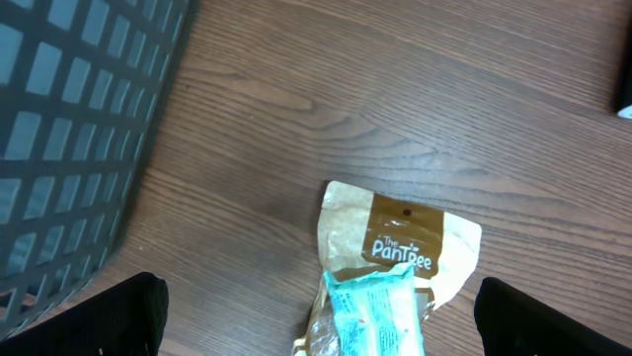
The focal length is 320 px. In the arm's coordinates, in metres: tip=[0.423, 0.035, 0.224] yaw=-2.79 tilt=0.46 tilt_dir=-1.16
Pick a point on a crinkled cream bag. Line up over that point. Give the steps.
Crinkled cream bag: pixel (380, 231)
Where the gripper would land: (321, 215)
Offset right in the image ≈ 0.053 m
Offset up in the image ≈ -0.013 m
Image right, in the arm's axes = (cos(yaw), sin(yaw)) = (cos(-2.79), sin(-2.79)) = (-0.939, -0.344)
Image up, in the arm's axes = (-sin(yaw), cos(yaw)) = (0.344, -0.939)
Move = offset right · image right + offset up · image up = 0.053 · (-0.939, -0.344) + (-0.013) · (0.344, -0.939) = (-0.054, -0.006) m
New position = tip + move = (0.423, 0.035) + (-0.054, -0.006) = (0.369, 0.029) m
Length of the move = √((-0.054)² + (-0.006)²) = 0.054 m
Lined up before moving (within 0.02 m)? 0.054 ≥ 0.02, so no
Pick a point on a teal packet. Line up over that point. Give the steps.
Teal packet: pixel (376, 317)
Where the gripper would land: (321, 215)
Offset right in the image ≈ 0.048 m
Offset up in the image ≈ -0.081 m
Image right, in the arm's axes = (cos(yaw), sin(yaw)) = (cos(-2.79), sin(-2.79)) = (-0.939, -0.344)
Image up, in the arm's axes = (-sin(yaw), cos(yaw)) = (0.344, -0.939)
Move = offset right · image right + offset up · image up = 0.048 · (-0.939, -0.344) + (-0.081) · (0.344, -0.939) = (-0.073, 0.060) m
New position = tip + move = (0.423, 0.035) + (-0.073, 0.060) = (0.350, 0.095) m
Length of the move = √((-0.073)² + 0.060²) = 0.094 m
Lined up before moving (within 0.02 m)? 0.094 ≥ 0.02, so no
